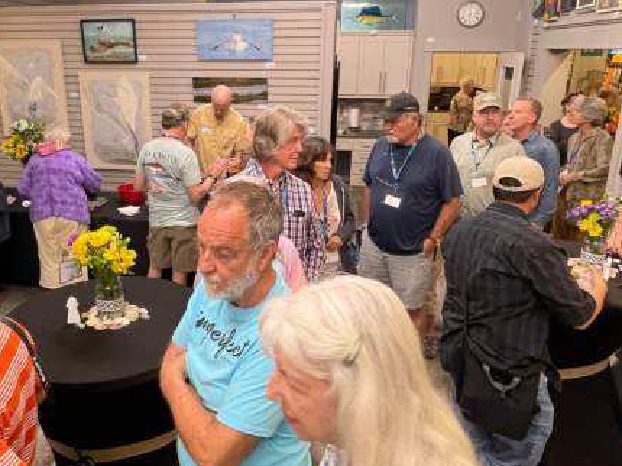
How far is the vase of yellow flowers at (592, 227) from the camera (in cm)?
313.7
